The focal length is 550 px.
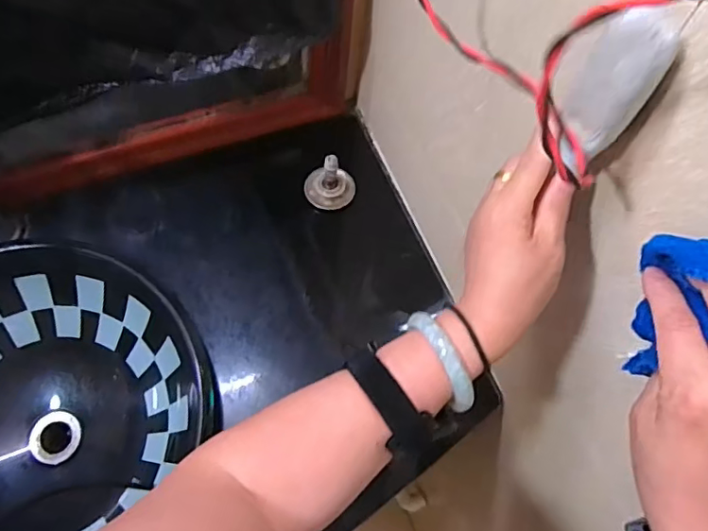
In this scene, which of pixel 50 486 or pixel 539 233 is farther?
pixel 50 486

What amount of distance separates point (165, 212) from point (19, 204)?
0.607 ft

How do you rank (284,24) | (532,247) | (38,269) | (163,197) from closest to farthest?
1. (532,247)
2. (284,24)
3. (38,269)
4. (163,197)

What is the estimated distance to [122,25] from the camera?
0.540m

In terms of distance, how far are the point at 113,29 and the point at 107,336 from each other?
357mm

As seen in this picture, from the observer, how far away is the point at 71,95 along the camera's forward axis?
602mm

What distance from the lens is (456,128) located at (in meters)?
0.596

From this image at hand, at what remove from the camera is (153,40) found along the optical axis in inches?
21.77

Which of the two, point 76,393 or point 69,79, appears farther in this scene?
point 76,393

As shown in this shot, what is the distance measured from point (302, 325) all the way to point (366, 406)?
1.018 feet

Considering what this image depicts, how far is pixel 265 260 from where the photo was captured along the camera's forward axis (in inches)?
26.71

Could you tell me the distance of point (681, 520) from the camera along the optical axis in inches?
11.37

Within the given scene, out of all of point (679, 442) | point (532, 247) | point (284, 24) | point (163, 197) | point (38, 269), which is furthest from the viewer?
point (163, 197)

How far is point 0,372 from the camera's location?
2.152 feet

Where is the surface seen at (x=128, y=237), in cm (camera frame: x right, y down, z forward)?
(-28.8, -3.5, 67.0)

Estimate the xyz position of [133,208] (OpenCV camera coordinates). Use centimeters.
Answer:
(-29.2, -7.5, 69.9)

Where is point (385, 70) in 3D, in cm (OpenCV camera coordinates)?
(3.5, -23.8, 67.8)

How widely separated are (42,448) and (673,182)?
685 millimetres

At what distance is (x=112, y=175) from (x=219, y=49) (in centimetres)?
25.3

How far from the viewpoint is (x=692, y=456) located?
280mm

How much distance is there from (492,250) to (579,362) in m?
0.180

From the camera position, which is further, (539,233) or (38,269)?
(38,269)

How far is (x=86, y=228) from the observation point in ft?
2.216
